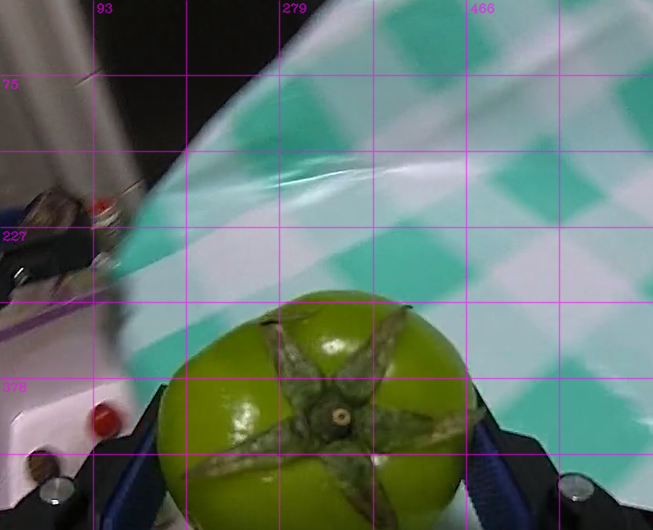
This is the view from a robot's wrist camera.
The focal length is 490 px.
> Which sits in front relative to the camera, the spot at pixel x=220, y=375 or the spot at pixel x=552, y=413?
The spot at pixel x=220, y=375.
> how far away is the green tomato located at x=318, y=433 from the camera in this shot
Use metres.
0.080 meters.
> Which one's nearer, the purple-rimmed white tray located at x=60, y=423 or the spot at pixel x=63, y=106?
The purple-rimmed white tray located at x=60, y=423.
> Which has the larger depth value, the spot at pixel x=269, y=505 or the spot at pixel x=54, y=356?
The spot at pixel x=54, y=356.
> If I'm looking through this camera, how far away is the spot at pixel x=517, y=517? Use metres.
0.070 meters.
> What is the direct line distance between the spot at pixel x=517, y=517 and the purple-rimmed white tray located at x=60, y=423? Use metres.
0.493 meters.
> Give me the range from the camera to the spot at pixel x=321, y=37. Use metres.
0.263 meters.
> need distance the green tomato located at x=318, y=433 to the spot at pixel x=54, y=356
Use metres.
0.465 meters.
